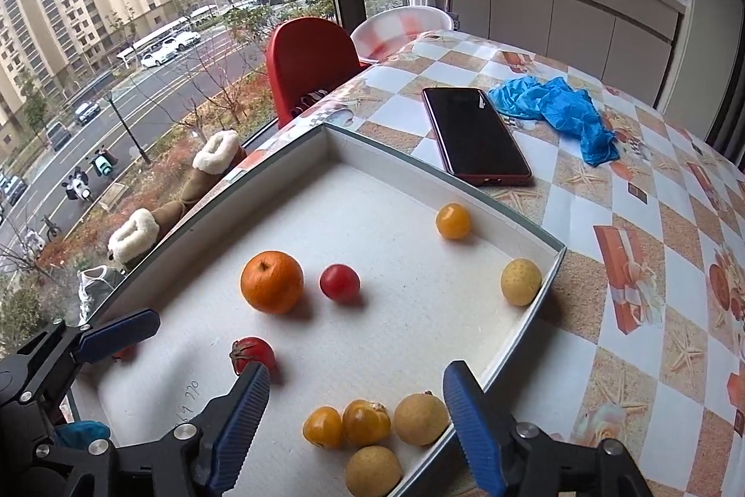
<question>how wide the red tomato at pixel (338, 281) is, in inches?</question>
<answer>roughly 0.9 inches</answer>
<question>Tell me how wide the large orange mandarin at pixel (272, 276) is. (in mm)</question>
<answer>Maybe 37 millimeters.</answer>
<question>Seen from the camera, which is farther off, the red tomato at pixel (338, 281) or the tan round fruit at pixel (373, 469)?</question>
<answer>The red tomato is deeper.</answer>
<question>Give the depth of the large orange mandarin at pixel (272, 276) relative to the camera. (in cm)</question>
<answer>Roughly 17.4 centimeters from the viewpoint.</answer>
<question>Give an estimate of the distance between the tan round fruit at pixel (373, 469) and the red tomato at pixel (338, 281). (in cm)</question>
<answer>Approximately 10.3 centimeters.</answer>
